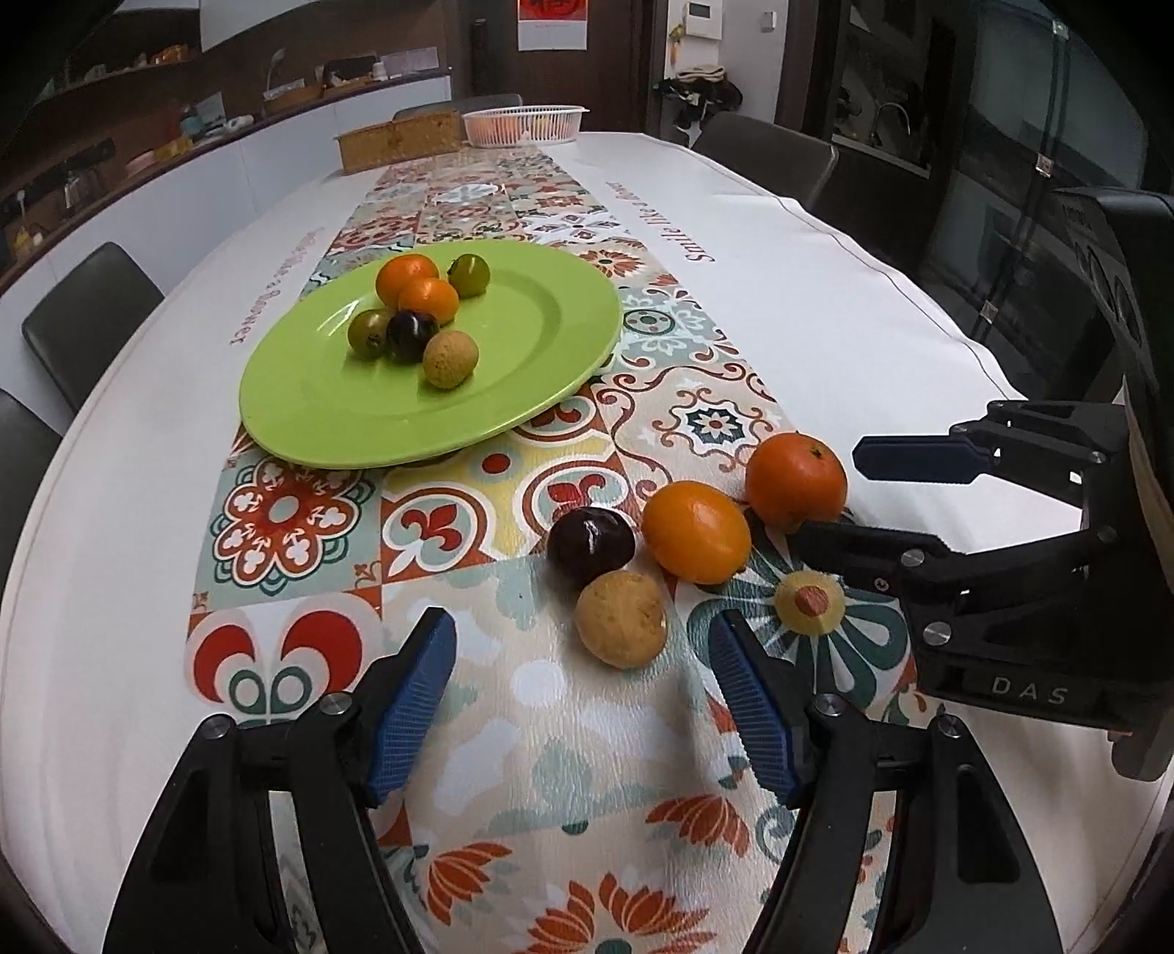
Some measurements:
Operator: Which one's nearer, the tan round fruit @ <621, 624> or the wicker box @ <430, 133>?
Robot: tan round fruit
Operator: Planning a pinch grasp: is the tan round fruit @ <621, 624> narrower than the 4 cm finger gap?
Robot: Yes
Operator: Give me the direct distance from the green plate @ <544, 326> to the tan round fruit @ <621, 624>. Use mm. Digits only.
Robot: 176
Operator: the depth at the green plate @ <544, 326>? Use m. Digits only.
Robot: 0.235
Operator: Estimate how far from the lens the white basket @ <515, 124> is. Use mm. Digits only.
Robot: 636
